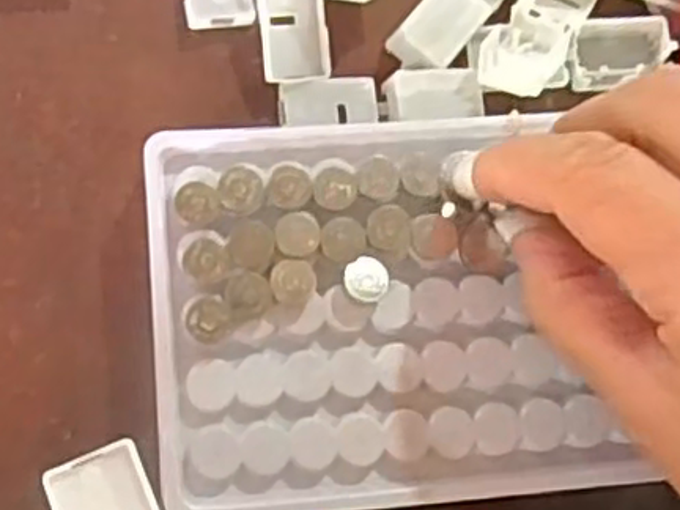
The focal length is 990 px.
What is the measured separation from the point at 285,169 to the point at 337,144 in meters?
0.019

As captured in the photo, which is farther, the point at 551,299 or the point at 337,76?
the point at 337,76

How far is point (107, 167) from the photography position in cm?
26.4

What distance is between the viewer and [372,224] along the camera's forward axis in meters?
0.248

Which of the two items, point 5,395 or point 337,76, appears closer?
point 5,395

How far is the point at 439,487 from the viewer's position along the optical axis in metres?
0.246

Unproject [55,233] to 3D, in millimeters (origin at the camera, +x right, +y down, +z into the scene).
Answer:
(-76, -6, 258)

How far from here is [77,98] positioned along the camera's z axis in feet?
0.874

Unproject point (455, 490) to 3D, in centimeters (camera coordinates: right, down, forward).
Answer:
(2.8, 5.7, 24.8)

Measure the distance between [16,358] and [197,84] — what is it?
0.292 ft

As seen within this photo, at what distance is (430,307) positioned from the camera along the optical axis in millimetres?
252

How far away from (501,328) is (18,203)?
0.428ft

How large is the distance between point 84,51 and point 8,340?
8.3cm

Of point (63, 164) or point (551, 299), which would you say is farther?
point (63, 164)

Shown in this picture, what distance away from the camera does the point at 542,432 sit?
0.834ft

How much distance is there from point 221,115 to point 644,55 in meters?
0.124

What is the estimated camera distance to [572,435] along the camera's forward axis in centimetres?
25.5

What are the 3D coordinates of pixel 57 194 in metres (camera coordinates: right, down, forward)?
(-0.076, -0.016, 0.260)

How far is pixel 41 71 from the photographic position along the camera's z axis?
266mm

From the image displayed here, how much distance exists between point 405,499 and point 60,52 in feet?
0.493

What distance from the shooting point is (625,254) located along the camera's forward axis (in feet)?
0.646
